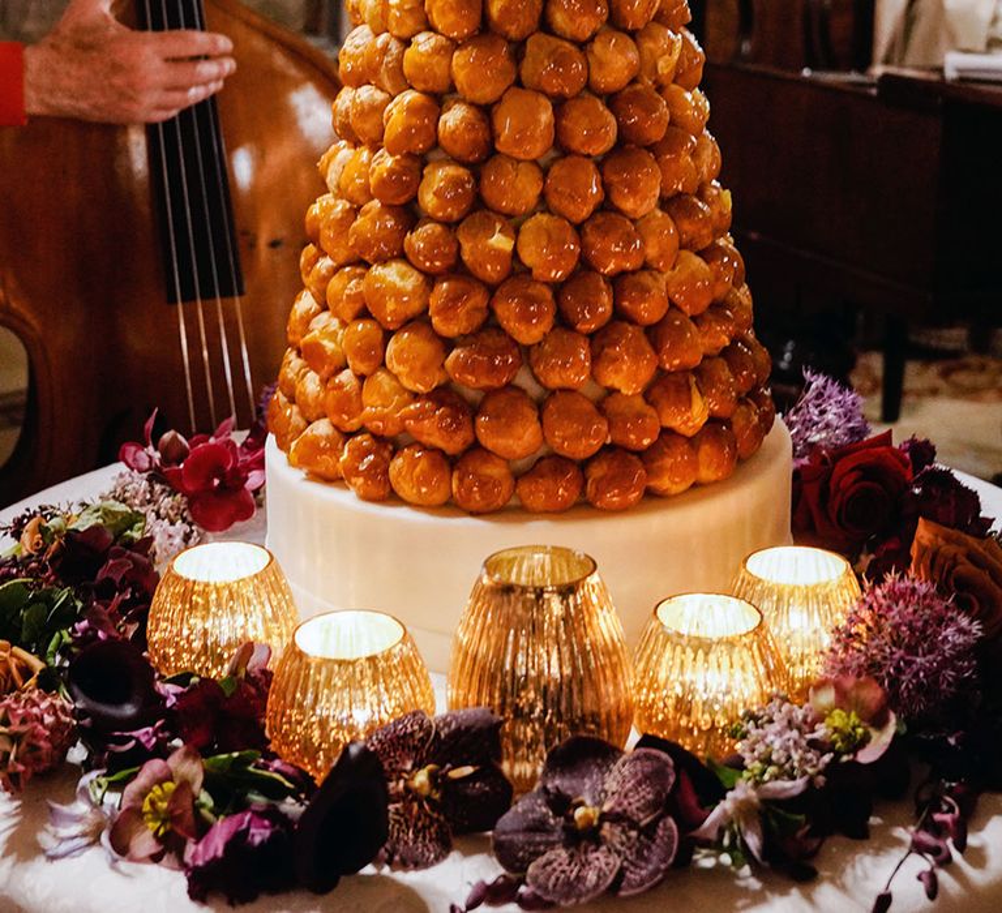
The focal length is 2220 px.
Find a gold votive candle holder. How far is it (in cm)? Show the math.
Pixel: (542, 655)
Edges: (529, 545), (534, 783)
Size in the image = √((534 - 529)² + (783 - 545)²) = 238 px
Actual size ≈ 12.0 cm
Depth = focal length × actual size / size in the image = 2220 × 12.0 / 238 = 111.9 cm
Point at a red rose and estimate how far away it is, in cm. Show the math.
Pixel: (851, 492)
Edges: (797, 531), (904, 454)
Size in the image = √((904 - 797)² + (531 - 454)²) = 132 px
Actual size ≈ 8.2 cm
Depth = focal length × actual size / size in the image = 2220 × 8.2 / 132 = 137.9 cm
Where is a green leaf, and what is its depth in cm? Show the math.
Pixel: (245, 778)
Edges: (202, 763), (295, 792)
Size in the image = √((295 - 202)² + (792 - 763)²) = 97 px
Actual size ≈ 4.8 cm
Depth = focal length × actual size / size in the image = 2220 × 4.8 / 97 = 109.9 cm
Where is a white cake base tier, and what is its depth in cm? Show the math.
Pixel: (459, 543)
Edges: (275, 554), (788, 527)
Size in the image = √((788 - 275)² + (554 - 527)²) = 514 px
Actual size ≈ 29.1 cm
Depth = focal length × actual size / size in the image = 2220 × 29.1 / 514 = 125.7 cm
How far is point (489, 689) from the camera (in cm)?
112.0
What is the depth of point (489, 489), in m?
1.232
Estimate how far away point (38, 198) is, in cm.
188.9
